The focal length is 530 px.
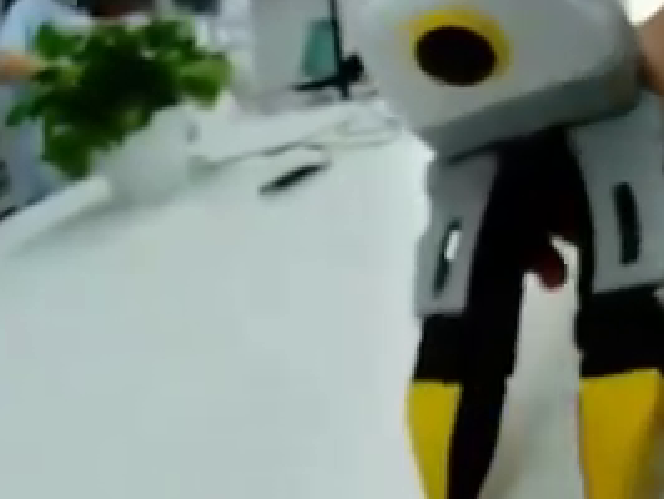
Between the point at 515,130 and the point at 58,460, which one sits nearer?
the point at 515,130

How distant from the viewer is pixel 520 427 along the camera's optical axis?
184mm

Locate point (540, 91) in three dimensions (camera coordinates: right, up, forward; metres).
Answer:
(0.057, 0.047, 0.140)

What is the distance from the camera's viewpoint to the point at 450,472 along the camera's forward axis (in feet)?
0.460

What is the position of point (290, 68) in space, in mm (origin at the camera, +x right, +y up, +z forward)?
(-434, 1655, 4693)

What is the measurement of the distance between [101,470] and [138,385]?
0.219 feet

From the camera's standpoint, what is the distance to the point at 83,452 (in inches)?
8.76

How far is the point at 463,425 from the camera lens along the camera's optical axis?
0.145m

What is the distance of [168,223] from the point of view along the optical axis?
611 millimetres

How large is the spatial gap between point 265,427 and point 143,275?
10.72 inches

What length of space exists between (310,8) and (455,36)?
16.062ft

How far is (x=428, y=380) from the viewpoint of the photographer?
0.156 metres

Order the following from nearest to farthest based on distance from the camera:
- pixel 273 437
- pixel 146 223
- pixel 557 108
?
pixel 557 108
pixel 273 437
pixel 146 223

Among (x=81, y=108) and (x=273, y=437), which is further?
(x=81, y=108)

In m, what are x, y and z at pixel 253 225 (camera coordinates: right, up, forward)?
(-0.078, 0.024, 0.521)

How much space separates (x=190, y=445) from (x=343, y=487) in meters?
0.077

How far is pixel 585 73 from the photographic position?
0.428 feet

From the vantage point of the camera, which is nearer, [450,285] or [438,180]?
[450,285]

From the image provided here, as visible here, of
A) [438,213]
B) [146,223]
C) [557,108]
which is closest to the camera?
[557,108]

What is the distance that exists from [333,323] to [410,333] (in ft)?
0.159

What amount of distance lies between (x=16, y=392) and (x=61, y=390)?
44 millimetres

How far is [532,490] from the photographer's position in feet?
0.503

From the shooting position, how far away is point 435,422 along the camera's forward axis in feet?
0.485
